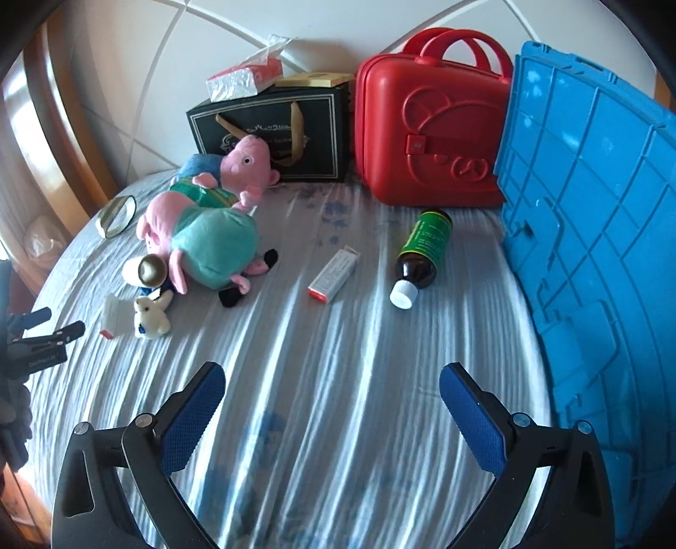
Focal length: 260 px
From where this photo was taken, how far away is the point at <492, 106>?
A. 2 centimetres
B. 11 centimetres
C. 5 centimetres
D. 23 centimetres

D

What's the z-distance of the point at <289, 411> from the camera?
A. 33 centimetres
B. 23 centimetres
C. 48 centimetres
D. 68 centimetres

B

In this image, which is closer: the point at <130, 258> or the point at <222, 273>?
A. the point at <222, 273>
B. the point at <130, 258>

A

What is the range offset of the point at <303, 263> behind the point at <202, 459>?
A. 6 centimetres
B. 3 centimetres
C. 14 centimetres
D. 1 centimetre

C

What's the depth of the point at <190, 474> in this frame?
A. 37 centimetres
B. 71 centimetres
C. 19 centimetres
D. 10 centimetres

C

